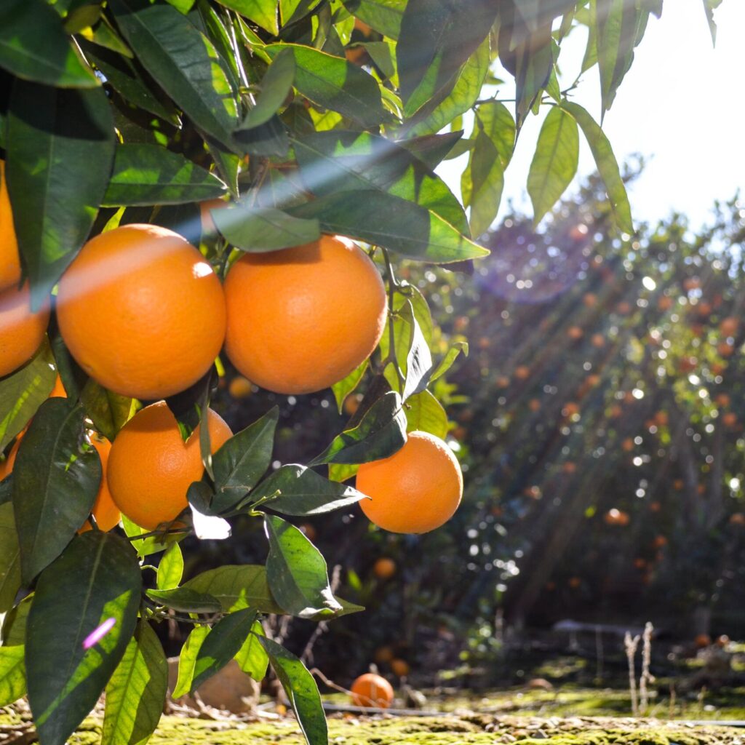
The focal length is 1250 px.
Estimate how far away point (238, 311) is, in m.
0.665
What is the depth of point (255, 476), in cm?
72.4
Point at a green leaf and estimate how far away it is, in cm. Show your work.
Pixel: (55, 174)
Edge pixels: (37, 306), (64, 89)
Apparent size = √((64 − 37)² + (306 − 89)²) = 219 px
Physical size ≈ 10.5 cm
Distance from the camera = focal length × physical size / apparent size = 1250 × 10.5 / 219 = 59.9 cm
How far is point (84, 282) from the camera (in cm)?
63.1
